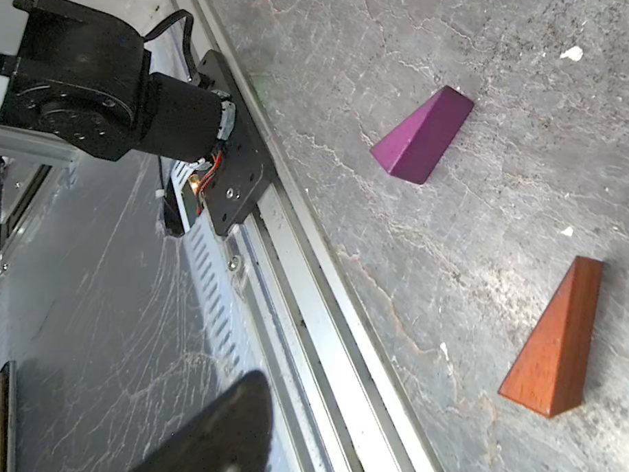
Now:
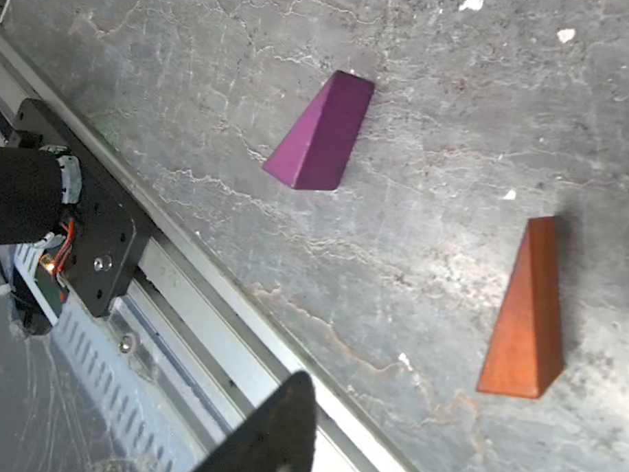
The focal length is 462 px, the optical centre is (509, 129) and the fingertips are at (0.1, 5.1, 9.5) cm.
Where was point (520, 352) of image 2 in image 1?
[543, 371]
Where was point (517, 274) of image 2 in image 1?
[555, 302]
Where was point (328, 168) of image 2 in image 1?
[420, 165]
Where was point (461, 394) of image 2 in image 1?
[485, 396]
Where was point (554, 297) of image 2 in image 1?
[586, 334]
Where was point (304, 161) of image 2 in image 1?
[403, 153]
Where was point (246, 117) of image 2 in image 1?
[366, 105]
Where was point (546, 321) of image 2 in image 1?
[573, 352]
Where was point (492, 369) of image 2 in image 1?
[515, 378]
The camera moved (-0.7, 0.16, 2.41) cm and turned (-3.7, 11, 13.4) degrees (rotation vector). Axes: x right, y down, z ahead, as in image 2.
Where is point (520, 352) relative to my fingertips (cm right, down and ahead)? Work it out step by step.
In image 1: (543, 371)
Lens distortion: small
Corrected for the turn = (543, 371) rotated by (3.7, -11, -13.4) degrees = (505, 329)
Shift in y = 329 - 352 = -23 px
Pixels from centre = 329 - 129 = 200 px
Depth = (focal length · move down - pixels from centre · move ahead) / shift = (462 · 0.16 - 200 · 2.41) / (-23) = (73.92 - 482) / (-23) = -408.08 / (-23) = 17.7 cm
Right of the camera ≈ 0.4 cm
Down from the camera ≈ 8.0 cm
From the fingertips = (right, down, depth) - fingertips = (0.4, 8.0, 17.7) - (0.1, 5.1, 9.5) = (0.3, 2.9, 8.2) cm
Between the fingers? no
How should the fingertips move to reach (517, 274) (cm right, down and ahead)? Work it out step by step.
In image 1: (555, 302)
Lens distortion: small, but non-square pixels can throw off triangulation
Estimated depth ≈ 17.2 cm
Right of the camera ≈ 0.3 cm
Down from the camera ≈ 5.0 cm
From the fingertips = (right, down, depth) - fingertips = (0.3, 5.0, 17.2) - (0.1, 5.1, 9.5) = (0.2, -0.1, 7.7) cm
Between the fingers? no
